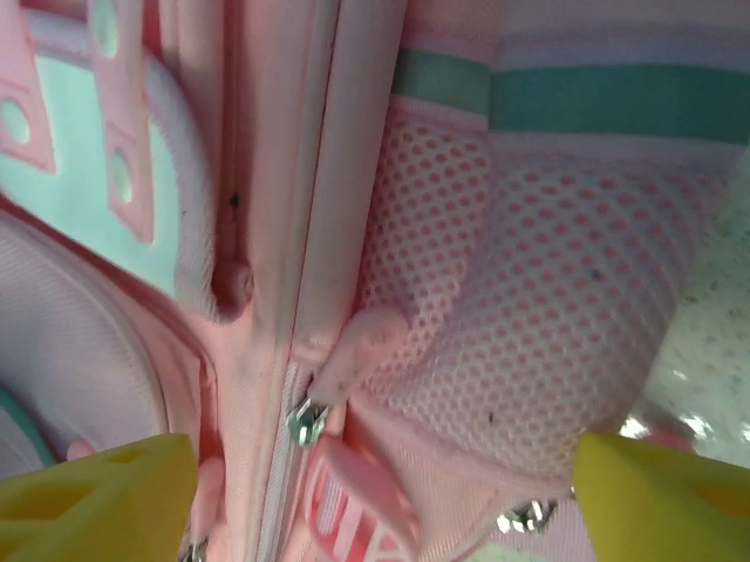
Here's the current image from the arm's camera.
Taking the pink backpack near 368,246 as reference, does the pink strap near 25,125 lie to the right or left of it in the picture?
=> left
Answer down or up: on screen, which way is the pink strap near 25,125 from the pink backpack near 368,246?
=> up
